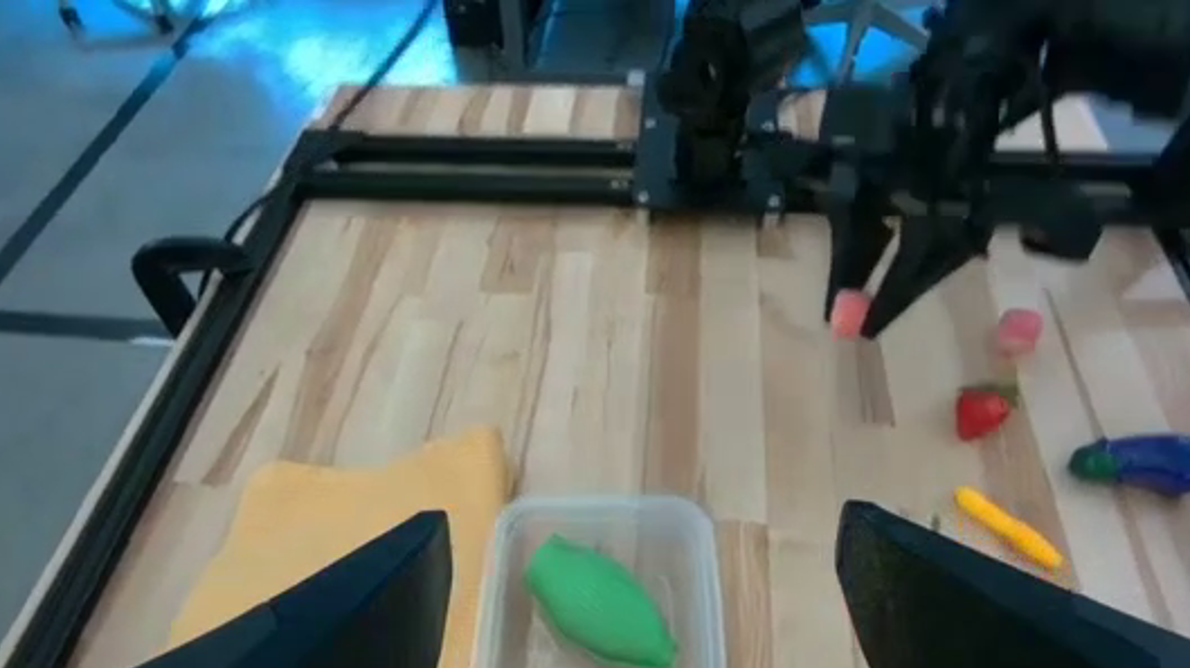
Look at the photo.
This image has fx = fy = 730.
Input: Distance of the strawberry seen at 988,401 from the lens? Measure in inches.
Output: 18 inches
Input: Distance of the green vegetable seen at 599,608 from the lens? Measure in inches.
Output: 15 inches
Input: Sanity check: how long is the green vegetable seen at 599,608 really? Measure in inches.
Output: 4 inches
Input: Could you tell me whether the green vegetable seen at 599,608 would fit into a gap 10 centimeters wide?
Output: yes
